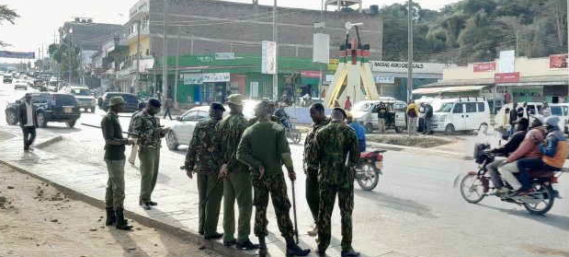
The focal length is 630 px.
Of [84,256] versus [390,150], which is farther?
[390,150]

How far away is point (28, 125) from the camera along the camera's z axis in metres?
17.1

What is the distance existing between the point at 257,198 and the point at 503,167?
471cm

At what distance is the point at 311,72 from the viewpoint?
57.7 metres

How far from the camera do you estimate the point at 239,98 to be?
7.24 meters

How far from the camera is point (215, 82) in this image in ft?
183

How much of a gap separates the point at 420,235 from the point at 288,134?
577 inches

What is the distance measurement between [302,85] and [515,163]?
48757 millimetres

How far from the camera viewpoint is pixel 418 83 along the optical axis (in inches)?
2422

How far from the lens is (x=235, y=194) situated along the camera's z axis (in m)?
7.04

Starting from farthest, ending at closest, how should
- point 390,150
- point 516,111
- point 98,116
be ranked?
point 98,116 → point 516,111 → point 390,150

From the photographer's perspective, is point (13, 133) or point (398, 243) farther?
point (13, 133)

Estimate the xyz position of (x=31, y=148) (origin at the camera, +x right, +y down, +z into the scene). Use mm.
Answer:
(-6951, 557, 17621)

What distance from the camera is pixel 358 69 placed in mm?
35562

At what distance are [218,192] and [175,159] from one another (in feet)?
30.3

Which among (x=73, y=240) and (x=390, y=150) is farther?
(x=390, y=150)

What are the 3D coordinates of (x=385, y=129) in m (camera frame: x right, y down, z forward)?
(4.75, 0.04, 29.71)

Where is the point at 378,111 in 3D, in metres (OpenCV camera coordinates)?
(4.31, -0.76, 29.07)

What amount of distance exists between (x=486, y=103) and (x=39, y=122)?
66.4ft

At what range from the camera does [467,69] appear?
162 feet

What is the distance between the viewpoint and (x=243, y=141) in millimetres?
6586

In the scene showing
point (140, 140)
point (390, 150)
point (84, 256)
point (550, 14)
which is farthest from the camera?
point (550, 14)

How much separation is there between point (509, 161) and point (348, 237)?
4111 millimetres
